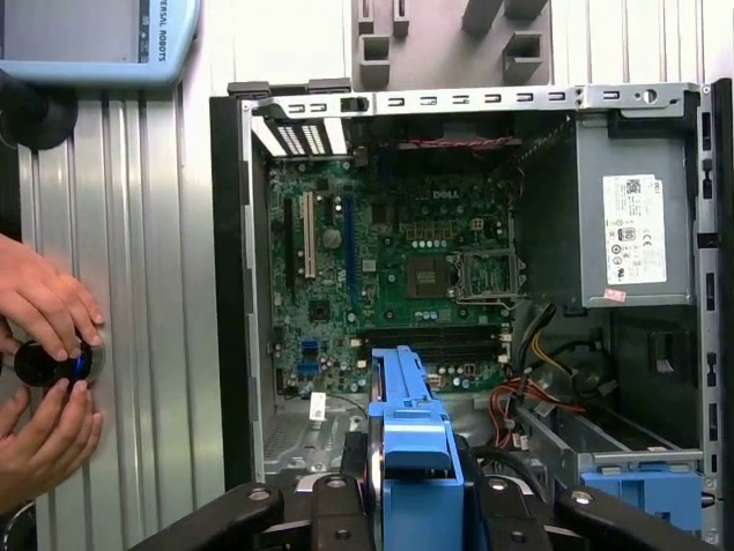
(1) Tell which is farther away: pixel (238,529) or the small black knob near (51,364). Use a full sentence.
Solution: Ranking pixel (238,529) and the small black knob near (51,364) by depth, the farther comes out as the small black knob near (51,364).
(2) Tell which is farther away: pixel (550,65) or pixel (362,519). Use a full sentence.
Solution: Ranking pixel (550,65) and pixel (362,519) by depth, the farther comes out as pixel (550,65).
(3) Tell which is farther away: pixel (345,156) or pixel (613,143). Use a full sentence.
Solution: Ranking pixel (345,156) and pixel (613,143) by depth, the farther comes out as pixel (345,156).
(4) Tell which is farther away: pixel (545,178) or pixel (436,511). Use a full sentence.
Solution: Ranking pixel (545,178) and pixel (436,511) by depth, the farther comes out as pixel (545,178).
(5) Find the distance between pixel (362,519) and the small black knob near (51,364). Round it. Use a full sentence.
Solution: The segment joining pixel (362,519) and the small black knob near (51,364) has a length of 0.47 meters.
